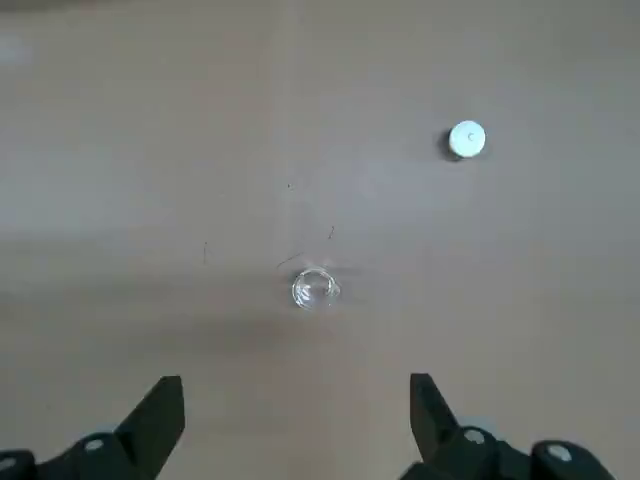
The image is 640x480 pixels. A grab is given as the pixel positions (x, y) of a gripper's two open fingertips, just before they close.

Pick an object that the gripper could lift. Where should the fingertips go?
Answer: [[448, 123], [472, 163]]

